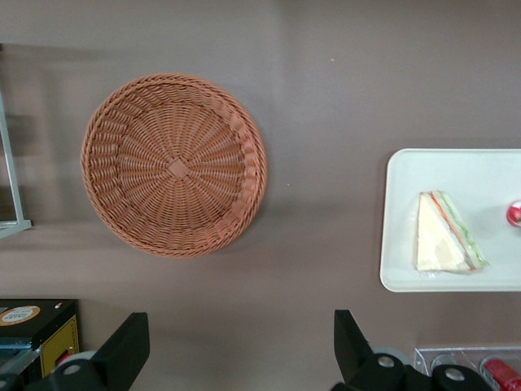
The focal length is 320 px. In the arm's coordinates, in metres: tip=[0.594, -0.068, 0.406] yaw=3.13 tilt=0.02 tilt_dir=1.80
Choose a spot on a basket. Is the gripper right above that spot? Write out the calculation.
Basket: at (174, 155)
Spot straight below the gripper: (253, 192)
Offset right in the image ≈ -0.137 m
Offset up in the image ≈ 0.058 m
Image right, in the arm's axes = (cos(yaw), sin(yaw)) = (cos(3.13), sin(3.13)) = (-1.000, 0.012)
Image up, in the arm's axes = (-sin(yaw), cos(yaw)) = (-0.012, -1.000)
Move = offset right × image right + offset up × image up = -0.137 × (-1.000, 0.012) + 0.058 × (-0.012, -1.000) = (0.136, -0.060) m
New position = tip + move = (0.594, -0.068) + (0.136, -0.060) = (0.730, -0.128) m
Length of the move = √(0.136² + (-0.060)²) = 0.149 m
Lined up (within 0.02 m)? 0.149 ≥ 0.02, so no
